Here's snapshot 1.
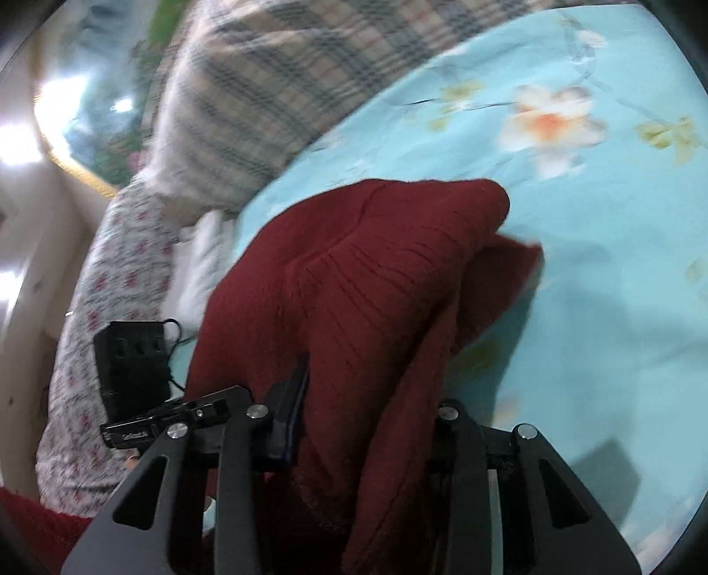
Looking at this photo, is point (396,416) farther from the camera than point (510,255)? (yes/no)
no
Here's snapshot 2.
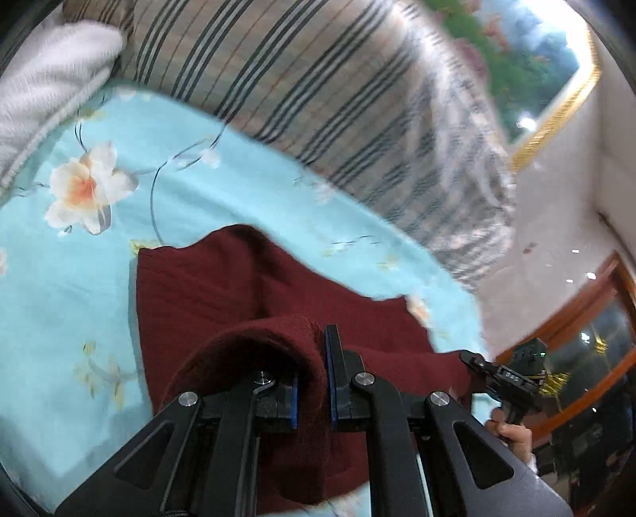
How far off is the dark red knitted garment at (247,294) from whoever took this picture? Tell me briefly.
Close to 0.220 m.
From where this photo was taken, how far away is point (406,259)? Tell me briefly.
Close to 0.504 m.
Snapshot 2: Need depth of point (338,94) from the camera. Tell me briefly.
0.307 m or so.
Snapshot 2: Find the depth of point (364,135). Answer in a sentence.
That's 0.372 m.
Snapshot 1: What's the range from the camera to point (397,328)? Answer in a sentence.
It's about 0.085 m away.
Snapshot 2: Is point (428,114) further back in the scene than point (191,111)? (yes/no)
yes
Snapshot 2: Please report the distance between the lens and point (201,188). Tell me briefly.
Somewhere near 0.239 m.
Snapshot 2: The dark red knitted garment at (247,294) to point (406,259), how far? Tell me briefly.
Somewhere around 0.388 m.
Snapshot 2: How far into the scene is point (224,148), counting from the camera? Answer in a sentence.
I'd estimate 0.278 m.
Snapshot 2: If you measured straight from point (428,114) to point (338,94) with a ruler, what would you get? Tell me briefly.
About 0.185 m apart.
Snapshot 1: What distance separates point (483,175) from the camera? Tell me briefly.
Looks like 0.195 m.
